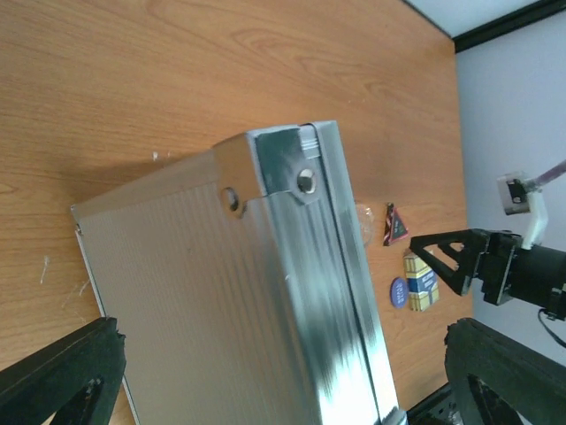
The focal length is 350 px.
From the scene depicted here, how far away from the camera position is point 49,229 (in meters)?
0.250

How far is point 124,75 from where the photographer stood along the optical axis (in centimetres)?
29.3

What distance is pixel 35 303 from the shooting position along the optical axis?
9.48 inches

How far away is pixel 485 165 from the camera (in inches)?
30.63

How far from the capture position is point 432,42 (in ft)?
2.304

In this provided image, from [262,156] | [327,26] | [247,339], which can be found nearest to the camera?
[262,156]

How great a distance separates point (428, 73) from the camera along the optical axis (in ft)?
2.231

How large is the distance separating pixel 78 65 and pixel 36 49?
0.090 ft

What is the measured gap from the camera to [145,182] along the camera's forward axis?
120mm

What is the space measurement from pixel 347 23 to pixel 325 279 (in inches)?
20.80

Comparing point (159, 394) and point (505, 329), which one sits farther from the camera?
point (505, 329)

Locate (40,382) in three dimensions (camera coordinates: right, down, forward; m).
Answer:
(-0.045, 0.031, 0.064)

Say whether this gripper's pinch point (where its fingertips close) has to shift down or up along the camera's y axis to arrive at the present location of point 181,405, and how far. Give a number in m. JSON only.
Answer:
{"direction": "down", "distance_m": 0.052}

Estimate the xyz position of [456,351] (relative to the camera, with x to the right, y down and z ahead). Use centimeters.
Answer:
(4.6, 3.6, 8.8)

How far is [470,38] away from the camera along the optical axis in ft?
2.592

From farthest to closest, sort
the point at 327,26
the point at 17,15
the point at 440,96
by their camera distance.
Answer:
the point at 440,96, the point at 327,26, the point at 17,15

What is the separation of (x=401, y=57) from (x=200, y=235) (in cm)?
63.6

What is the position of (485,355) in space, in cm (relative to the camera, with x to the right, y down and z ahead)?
(4.6, 3.1, 7.6)

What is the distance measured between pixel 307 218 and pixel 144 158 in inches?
10.04

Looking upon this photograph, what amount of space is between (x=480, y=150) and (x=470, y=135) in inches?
1.86

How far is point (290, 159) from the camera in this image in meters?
0.079

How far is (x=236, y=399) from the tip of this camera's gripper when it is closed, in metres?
0.034

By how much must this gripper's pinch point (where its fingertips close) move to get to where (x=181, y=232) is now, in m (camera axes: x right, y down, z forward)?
(-0.032, -0.029, 0.014)

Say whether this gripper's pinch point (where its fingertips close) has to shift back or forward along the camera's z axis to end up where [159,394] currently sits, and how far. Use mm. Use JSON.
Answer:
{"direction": "forward", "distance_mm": 82}

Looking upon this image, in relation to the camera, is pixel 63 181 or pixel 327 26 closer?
pixel 63 181

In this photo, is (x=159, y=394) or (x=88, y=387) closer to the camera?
(x=88, y=387)

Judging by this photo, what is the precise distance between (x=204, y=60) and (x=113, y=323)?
1.034ft
